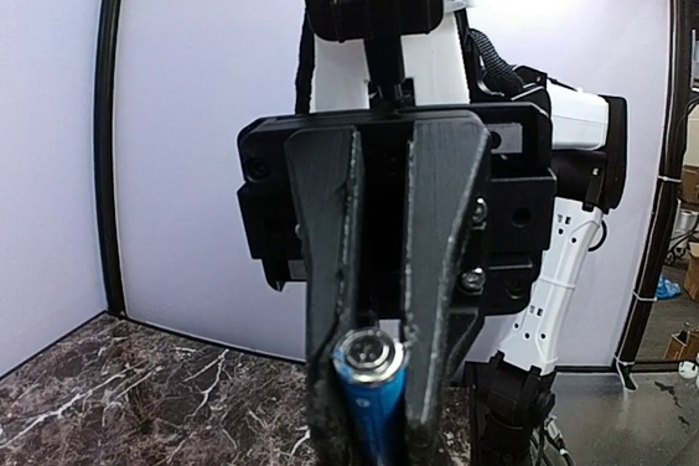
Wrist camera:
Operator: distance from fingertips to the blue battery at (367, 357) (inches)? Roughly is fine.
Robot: 2 inches
